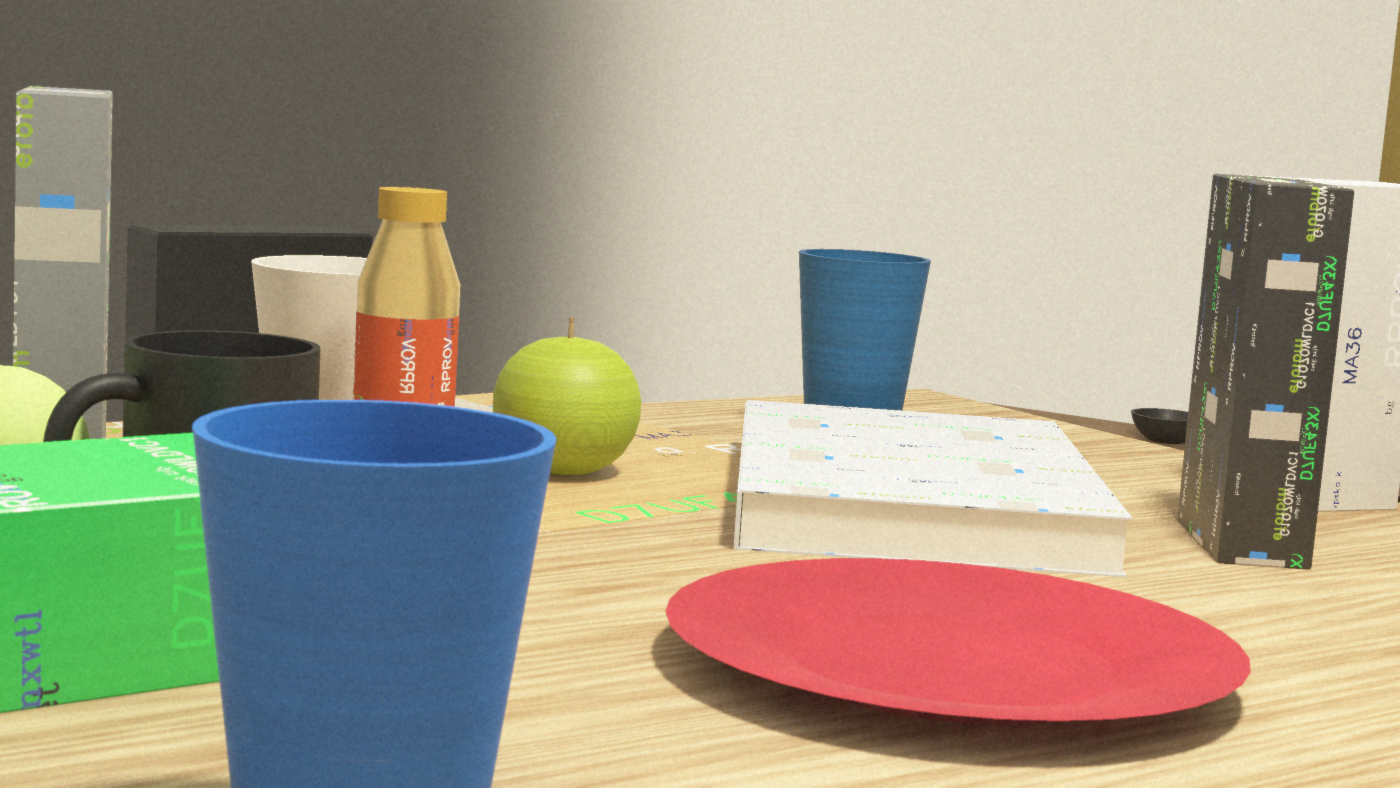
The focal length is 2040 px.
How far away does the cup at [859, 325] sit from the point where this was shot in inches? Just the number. 42.9
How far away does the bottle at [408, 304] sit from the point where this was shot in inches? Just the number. 35.2
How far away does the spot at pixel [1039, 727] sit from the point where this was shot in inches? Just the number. 25.3
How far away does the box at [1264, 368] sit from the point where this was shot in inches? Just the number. 34.4
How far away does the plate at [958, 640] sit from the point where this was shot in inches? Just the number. 28.4
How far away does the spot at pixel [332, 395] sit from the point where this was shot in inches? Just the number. 38.3
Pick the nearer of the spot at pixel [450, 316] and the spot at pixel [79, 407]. spot at pixel [79, 407]
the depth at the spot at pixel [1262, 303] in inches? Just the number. 34.2
